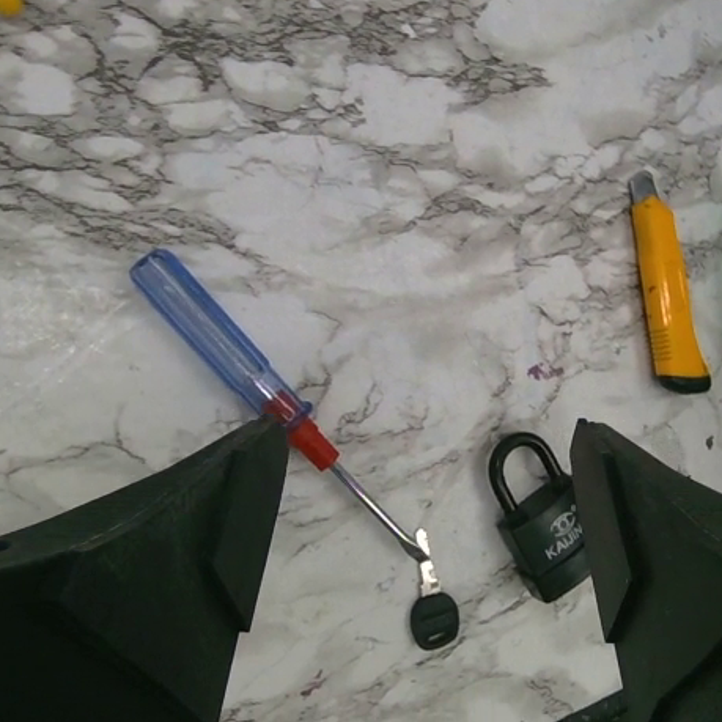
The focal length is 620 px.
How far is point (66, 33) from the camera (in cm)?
25.3
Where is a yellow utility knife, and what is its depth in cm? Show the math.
Pixel: (663, 296)
Edge pixels: (636, 174), (685, 392)
Apparent size = sqrt((685 - 636)^2 + (392 - 174)^2) = 223 px
Actual size ≈ 14.0 cm
Distance from the camera = focal length * actual size / apparent size = 620 * 14.0 / 223 = 38.9 cm
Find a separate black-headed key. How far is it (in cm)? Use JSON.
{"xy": [431, 611], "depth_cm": 32.2}
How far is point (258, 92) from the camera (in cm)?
28.7
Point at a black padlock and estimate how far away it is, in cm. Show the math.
Pixel: (545, 524)
Edge pixels: (519, 431), (555, 600)
Apparent size = sqrt((555 - 519)^2 + (600 - 431)^2) = 173 px
Actual size ≈ 9.3 cm
Distance from the camera = focal length * actual size / apparent size = 620 * 9.3 / 173 = 33.3 cm
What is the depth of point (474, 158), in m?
0.339
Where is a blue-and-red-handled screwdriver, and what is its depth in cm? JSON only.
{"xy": [238, 359], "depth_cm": 26.5}
